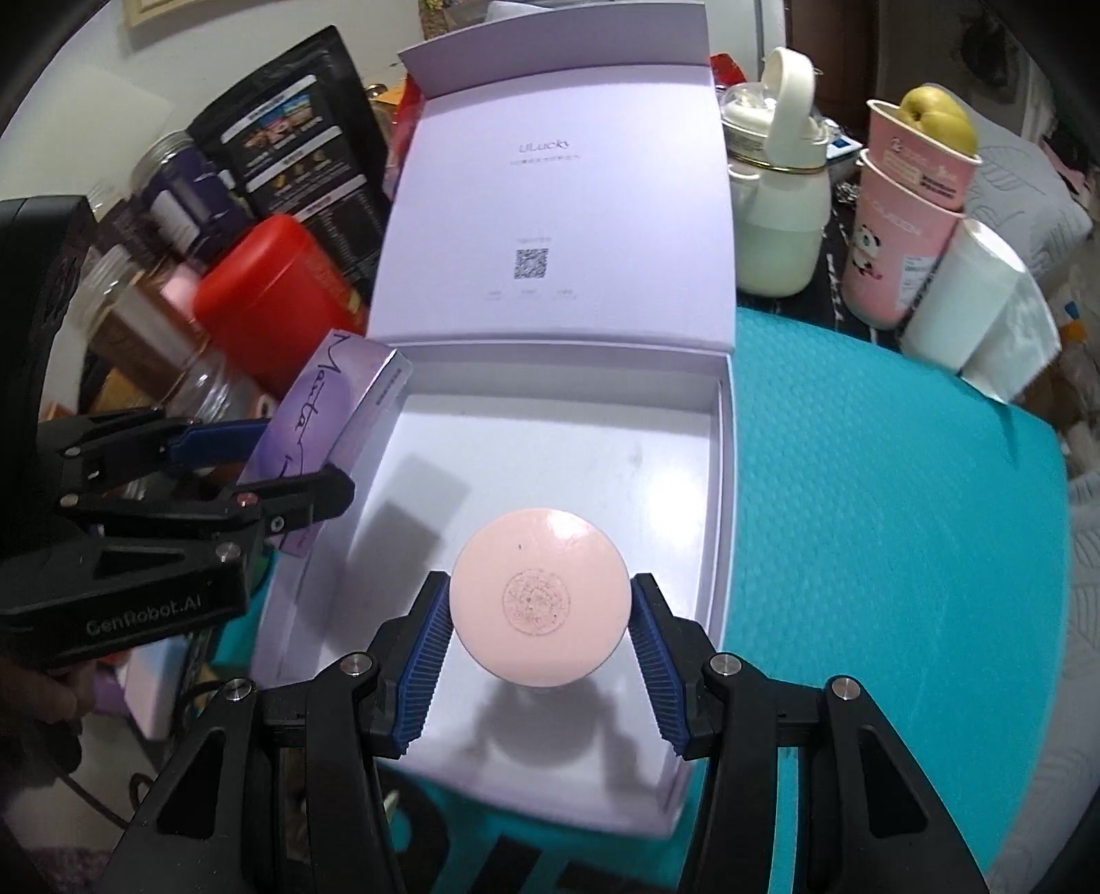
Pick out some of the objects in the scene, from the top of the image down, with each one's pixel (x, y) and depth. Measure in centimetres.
1. lavender cardboard box: [555, 283], 21.5 cm
2. red plastic jar: [272, 300], 21.2 cm

